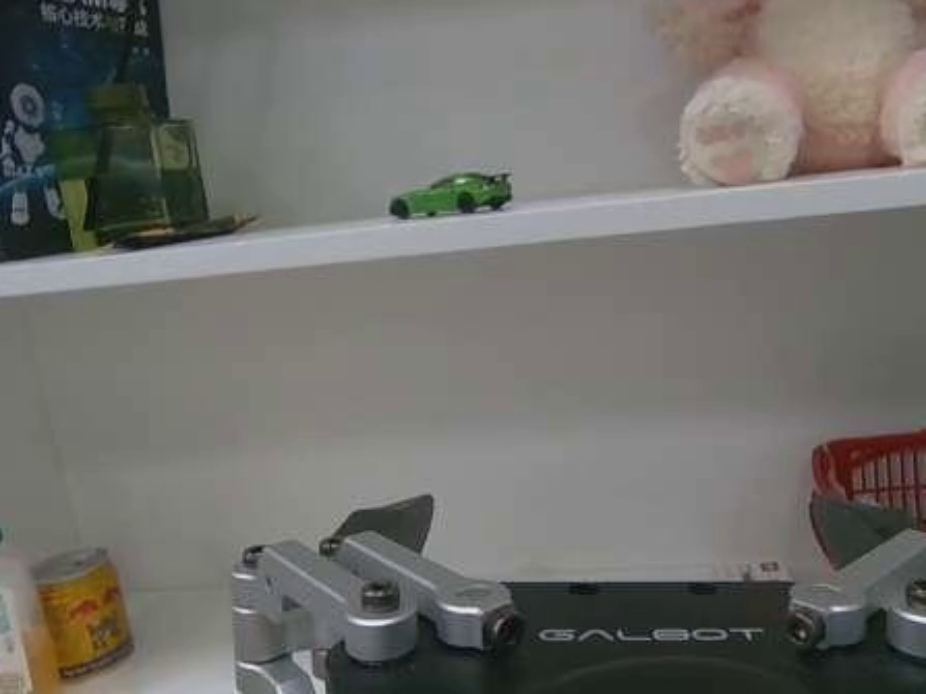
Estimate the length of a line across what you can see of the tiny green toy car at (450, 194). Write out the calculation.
Physical span ≈ 7.9 cm
Edges: (391, 201), (510, 188)
Span in the image = sqrt((510 - 391)^2 + (201 - 188)^2) = 120 px
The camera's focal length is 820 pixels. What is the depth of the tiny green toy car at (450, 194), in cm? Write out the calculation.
Depth = focal length * physical span / span in the image = 820 * 7.9 / 120 = 54.0 cm
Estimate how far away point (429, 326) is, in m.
0.724
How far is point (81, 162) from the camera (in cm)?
59.9
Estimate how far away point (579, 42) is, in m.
0.662
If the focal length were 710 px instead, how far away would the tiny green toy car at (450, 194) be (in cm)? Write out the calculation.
Depth = focal length * physical span / span in the image = 710 * 7.9 / 120 = 46.7 cm
